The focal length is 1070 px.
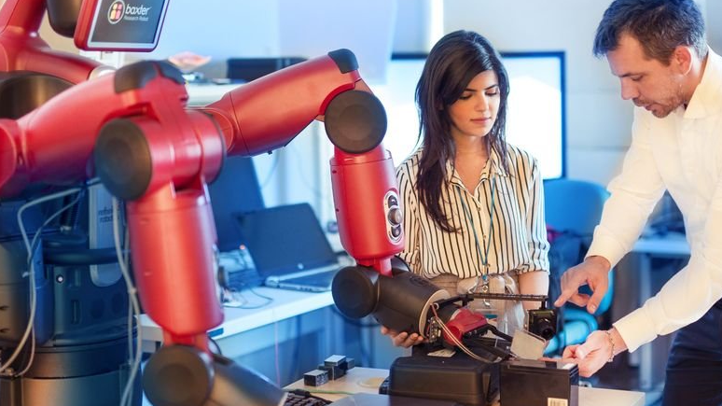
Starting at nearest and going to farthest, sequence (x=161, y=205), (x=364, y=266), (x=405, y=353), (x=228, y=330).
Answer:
(x=161, y=205)
(x=364, y=266)
(x=228, y=330)
(x=405, y=353)

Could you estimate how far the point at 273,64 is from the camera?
350 cm

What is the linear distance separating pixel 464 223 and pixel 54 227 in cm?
114

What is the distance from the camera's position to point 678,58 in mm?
2147

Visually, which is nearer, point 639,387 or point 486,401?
point 486,401

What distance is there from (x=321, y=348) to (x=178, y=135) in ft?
9.73

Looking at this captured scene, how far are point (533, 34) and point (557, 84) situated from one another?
478 millimetres

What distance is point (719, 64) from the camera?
7.15 feet

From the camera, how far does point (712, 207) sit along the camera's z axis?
6.81 feet

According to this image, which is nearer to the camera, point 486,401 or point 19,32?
point 19,32

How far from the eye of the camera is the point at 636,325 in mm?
2023

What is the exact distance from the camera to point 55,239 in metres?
1.52

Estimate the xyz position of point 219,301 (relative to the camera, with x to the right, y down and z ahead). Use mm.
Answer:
(-157, 109, 1193)

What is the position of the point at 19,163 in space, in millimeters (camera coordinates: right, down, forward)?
(-397, -45, 1247)

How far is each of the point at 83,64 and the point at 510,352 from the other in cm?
90

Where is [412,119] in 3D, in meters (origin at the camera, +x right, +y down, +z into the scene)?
(0.19, -0.32, 4.01)

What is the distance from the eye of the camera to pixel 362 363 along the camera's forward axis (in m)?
4.11

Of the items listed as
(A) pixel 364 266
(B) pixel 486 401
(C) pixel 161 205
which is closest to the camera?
(C) pixel 161 205

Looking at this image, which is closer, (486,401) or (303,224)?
(486,401)

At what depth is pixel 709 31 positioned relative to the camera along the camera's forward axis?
153 inches

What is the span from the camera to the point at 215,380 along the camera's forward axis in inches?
46.5

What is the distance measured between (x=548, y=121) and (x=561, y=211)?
37 cm

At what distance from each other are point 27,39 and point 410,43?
3269 mm
